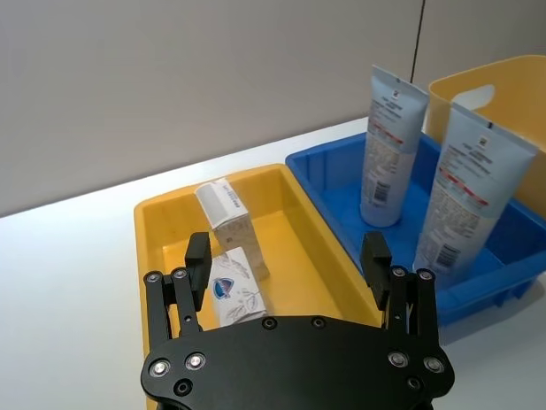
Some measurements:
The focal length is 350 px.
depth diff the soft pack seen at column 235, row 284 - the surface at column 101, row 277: -0.149 m
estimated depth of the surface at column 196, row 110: 0.502 m
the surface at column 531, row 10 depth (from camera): 0.660 m
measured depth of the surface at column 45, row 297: 0.385 m
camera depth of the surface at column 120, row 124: 0.468 m
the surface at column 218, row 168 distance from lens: 0.538 m
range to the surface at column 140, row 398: 0.307 m
